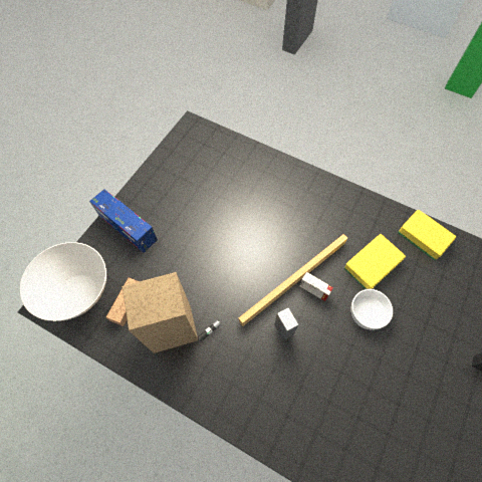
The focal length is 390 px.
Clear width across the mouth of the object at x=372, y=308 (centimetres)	6.7
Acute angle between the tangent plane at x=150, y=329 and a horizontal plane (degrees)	89
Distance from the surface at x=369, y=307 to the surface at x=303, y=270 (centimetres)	13.5
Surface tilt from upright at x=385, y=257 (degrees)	90
